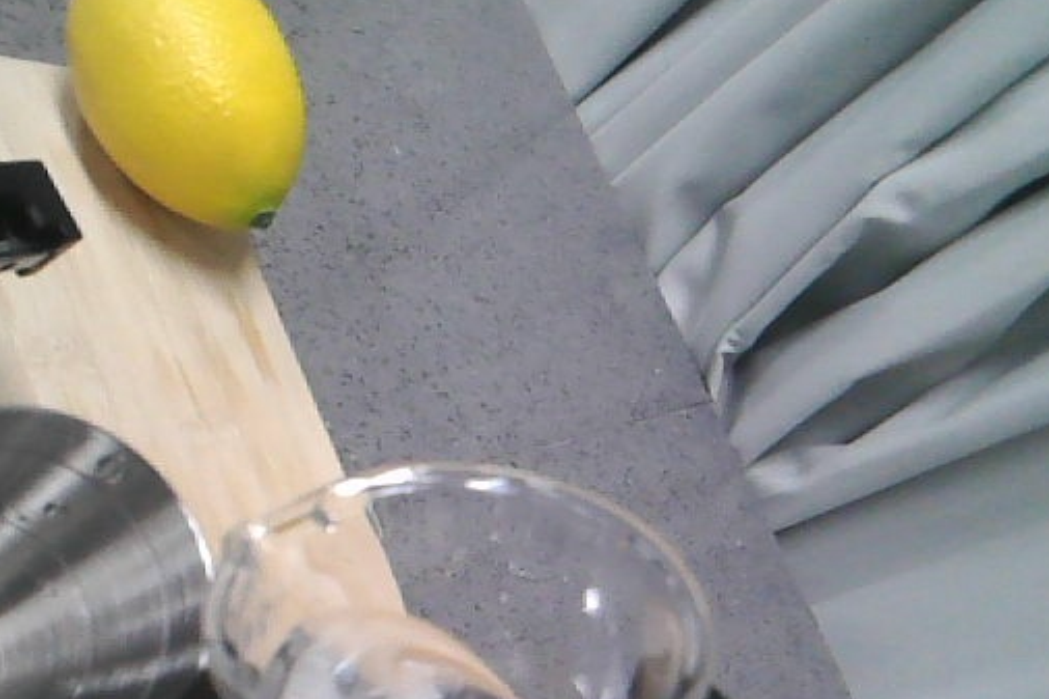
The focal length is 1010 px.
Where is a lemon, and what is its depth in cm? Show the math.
Location: (183, 71)
Edges: (81, 107), (303, 107)
Size in the image = 303 - 81 = 222 px
Physical size ≈ 6.5 cm
Distance from the camera = focal length * physical size / size in the image = 1010 * 6.5 / 222 = 29.6 cm
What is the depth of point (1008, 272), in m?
0.486
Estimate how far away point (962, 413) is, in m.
0.517
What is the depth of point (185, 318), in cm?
32.3
